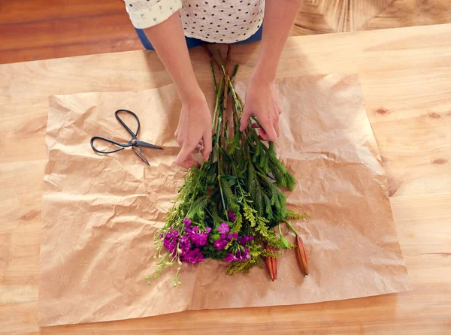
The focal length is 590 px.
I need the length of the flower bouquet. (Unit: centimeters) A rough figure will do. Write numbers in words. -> Fifty-one centimetres.
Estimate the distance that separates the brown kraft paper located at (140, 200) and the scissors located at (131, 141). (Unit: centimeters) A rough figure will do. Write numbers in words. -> Fifteen centimetres.
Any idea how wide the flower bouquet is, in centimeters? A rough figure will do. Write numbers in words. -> Twenty-nine centimetres.
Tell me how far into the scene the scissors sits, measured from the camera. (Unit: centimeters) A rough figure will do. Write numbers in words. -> One hundred forty-one centimetres.
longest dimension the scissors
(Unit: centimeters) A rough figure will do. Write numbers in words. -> Seventeen centimetres.
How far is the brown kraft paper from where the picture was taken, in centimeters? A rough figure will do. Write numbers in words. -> One hundred thirty-seven centimetres.
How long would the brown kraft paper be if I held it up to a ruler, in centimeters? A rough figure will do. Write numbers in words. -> Eighty centimetres.
